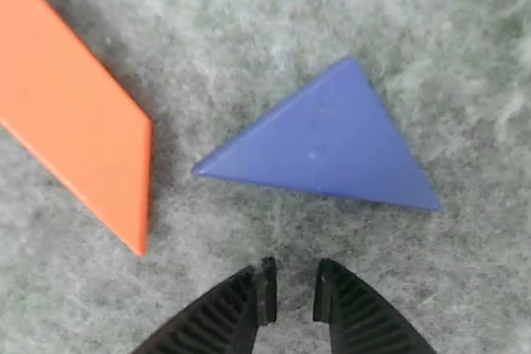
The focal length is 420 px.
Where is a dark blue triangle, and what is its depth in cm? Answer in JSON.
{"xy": [327, 151], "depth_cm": 10.2}
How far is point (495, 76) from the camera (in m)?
0.112
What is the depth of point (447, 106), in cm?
11.3
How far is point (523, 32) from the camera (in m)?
0.110
